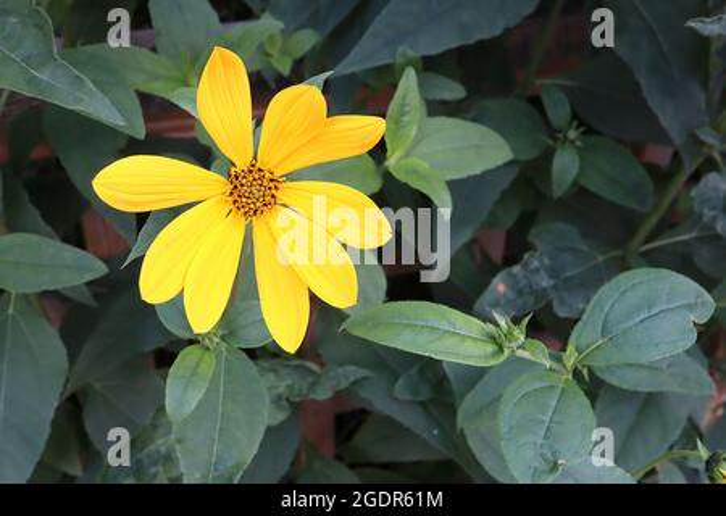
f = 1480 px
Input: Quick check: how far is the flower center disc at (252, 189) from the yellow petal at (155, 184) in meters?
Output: Roughly 0.032 m.
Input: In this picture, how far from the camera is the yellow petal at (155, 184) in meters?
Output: Roughly 0.367 m.
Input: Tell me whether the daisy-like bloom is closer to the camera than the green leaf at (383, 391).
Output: Yes.
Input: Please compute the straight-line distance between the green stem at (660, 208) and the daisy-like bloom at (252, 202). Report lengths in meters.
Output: Roughly 0.181 m.
